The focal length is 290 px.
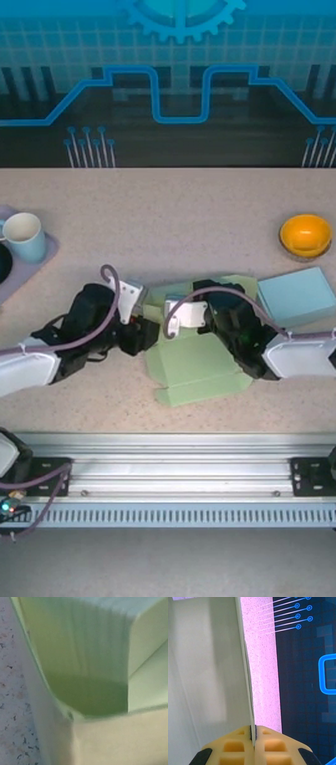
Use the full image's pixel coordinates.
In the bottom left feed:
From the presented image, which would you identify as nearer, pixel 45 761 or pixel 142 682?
pixel 45 761

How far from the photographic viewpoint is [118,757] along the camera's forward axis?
0.232 feet

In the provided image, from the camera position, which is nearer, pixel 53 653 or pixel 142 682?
pixel 53 653

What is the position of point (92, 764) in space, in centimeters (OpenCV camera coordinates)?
(0.2, 2.0, 7.0)

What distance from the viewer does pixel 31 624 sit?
81mm

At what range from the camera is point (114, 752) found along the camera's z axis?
68mm

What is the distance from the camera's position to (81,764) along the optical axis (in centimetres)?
6.9

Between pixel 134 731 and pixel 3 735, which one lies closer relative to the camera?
pixel 134 731

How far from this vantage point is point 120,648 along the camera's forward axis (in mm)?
67

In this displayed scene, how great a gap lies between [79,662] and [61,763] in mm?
27

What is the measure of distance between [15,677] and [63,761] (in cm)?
11.5

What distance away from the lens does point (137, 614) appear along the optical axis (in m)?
0.060

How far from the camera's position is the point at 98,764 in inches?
2.78

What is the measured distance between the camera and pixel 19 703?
172 mm

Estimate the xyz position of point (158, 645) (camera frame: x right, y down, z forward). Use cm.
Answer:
(5.7, -2.7, 21.7)

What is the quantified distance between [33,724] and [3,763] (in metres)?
0.026
